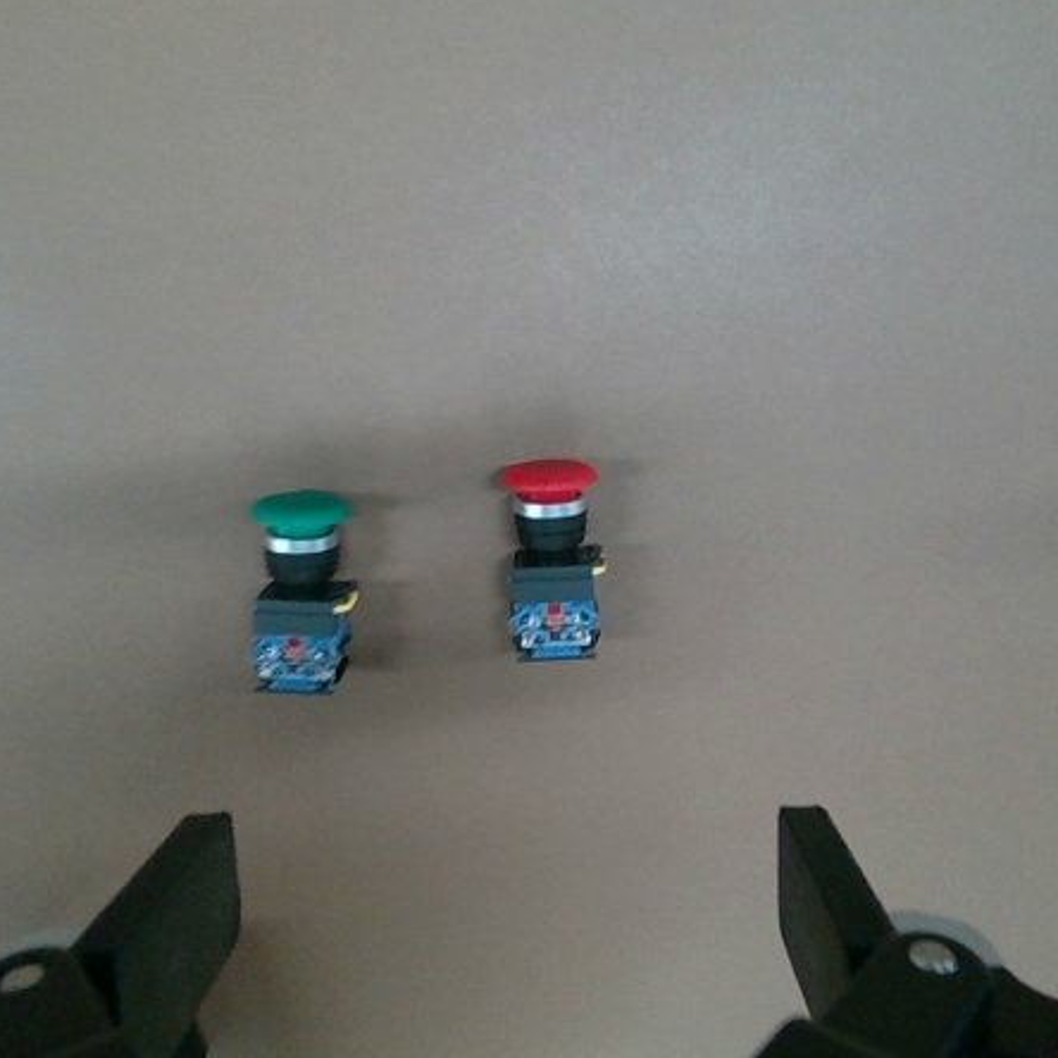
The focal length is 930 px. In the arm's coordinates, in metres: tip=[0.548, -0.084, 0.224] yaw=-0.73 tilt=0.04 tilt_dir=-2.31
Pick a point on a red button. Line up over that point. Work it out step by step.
Red button: at (546, 558)
Spot straight below the gripper: (535, 556)
Offset right in the image ≈ 0.005 m
Offset up in the image ≈ -0.002 m
Image right, in the arm's axes = (cos(yaw), sin(yaw)) = (cos(-0.73), sin(-0.73)) = (0.745, -0.667)
Image up, in the arm's axes = (-sin(yaw), cos(yaw)) = (0.667, 0.745)
Move = offset right · image right + offset up · image up = 0.005 · (0.745, -0.667) + (-0.002) · (0.667, 0.745) = (0.002, -0.005) m
Goal = tip + move = (0.548, -0.084) + (0.002, -0.005) = (0.550, -0.089) m
Distance to move = √(0.002² + (-0.005)²) = 0.005 m
Lined up already (within 0.02 m)? 0.005 < 0.02, so yes
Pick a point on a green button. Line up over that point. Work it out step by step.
Green button: at (299, 577)
Spot straight below the gripper: (535, 556)
Offset right in the image ≈ -0.095 m
Offset up in the image ≈ -0.007 m
Image right, in the arm's axes = (cos(yaw), sin(yaw)) = (cos(-0.73), sin(-0.73)) = (0.745, -0.667)
Image up, in the arm's axes = (-sin(yaw), cos(yaw)) = (0.667, 0.745)
Move = offset right · image right + offset up · image up = -0.095 · (0.745, -0.667) + (-0.007) · (0.667, 0.745) = (-0.075, 0.058) m
Goal = tip + move = (0.548, -0.084) + (-0.075, 0.058) = (0.473, -0.026) m
Distance to move = √((-0.075)² + 0.058²) = 0.095 m
Lined up already (within 0.02 m)? 0.095 ≥ 0.02, so no
